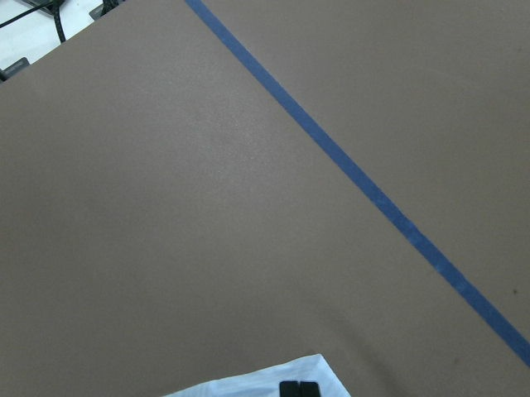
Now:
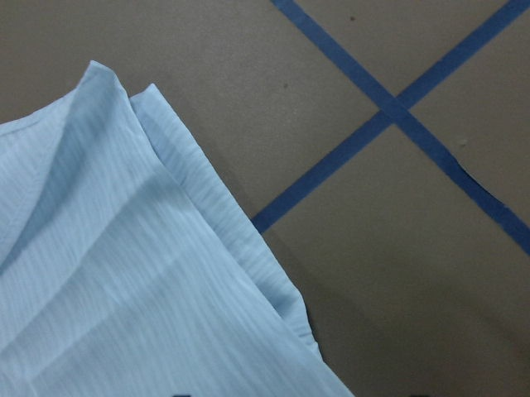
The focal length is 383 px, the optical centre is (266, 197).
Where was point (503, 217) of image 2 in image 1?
out of view
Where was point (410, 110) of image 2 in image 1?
out of view
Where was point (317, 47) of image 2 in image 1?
[482, 319]
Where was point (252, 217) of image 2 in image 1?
out of view
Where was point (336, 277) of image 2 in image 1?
out of view
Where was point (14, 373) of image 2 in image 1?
out of view
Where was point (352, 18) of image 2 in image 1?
[513, 290]
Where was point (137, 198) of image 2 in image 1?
out of view
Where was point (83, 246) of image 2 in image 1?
out of view
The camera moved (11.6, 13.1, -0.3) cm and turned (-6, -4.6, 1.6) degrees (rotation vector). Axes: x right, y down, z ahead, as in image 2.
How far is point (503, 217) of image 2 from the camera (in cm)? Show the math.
Match in image 1: out of view, so can't triangulate
Depth by eye ≈ 18.8 cm
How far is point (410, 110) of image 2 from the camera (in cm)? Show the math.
Match in image 1: out of view, so can't triangulate
Depth by eye ≈ 20.6 cm
